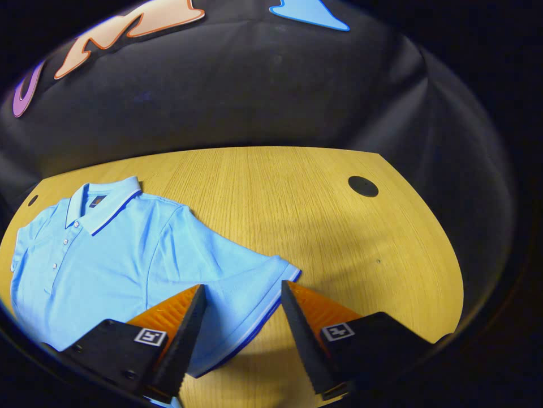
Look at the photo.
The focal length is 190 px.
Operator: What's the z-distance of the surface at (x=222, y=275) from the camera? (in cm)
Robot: 14.0 cm.
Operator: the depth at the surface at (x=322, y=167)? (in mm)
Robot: 286 mm.
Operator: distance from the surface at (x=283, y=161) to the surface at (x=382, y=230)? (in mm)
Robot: 191 mm.
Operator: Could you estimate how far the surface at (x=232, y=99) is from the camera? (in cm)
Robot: 26.0 cm.
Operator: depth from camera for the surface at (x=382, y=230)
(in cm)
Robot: 19.2 cm.
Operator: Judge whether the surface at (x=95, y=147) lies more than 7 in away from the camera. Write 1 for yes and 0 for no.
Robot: 1
